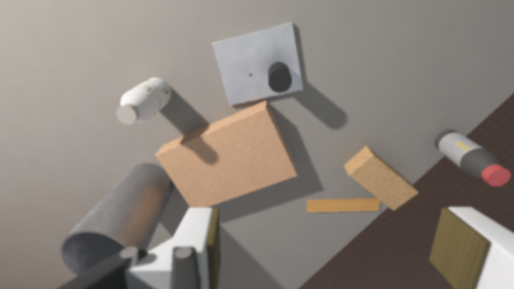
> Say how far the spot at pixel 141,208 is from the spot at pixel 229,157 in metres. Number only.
0.180
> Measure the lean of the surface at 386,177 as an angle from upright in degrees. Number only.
90
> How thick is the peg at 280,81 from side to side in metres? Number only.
0.037
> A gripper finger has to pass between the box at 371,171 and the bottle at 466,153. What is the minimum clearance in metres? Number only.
0.081
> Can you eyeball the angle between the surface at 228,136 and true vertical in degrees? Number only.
90
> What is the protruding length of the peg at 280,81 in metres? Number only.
0.067
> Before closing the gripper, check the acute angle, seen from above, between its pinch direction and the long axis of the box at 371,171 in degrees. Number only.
38
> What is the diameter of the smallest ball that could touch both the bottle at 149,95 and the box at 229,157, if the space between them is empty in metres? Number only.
0.073
